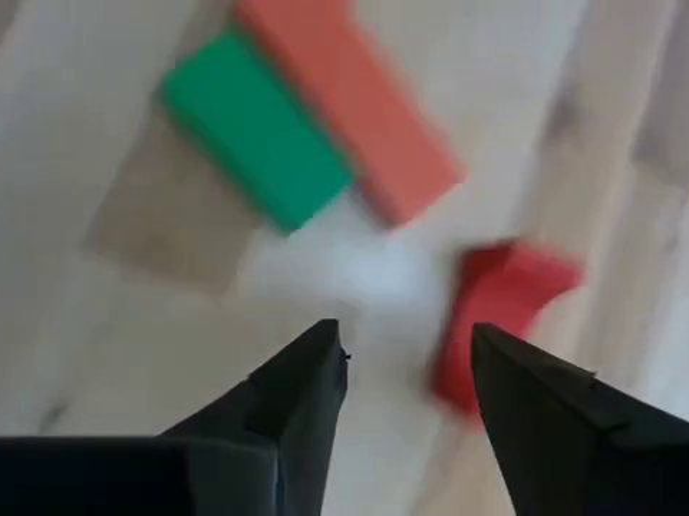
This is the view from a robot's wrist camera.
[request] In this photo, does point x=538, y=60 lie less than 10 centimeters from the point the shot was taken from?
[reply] no
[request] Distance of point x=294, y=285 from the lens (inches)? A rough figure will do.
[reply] around 6 inches
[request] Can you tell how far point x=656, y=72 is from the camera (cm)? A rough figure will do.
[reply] around 20 centimeters
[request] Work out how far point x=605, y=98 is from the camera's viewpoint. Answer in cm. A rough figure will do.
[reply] around 19 centimeters
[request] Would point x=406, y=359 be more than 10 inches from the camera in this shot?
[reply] no
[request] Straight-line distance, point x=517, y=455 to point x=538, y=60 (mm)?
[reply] around 165 millimeters
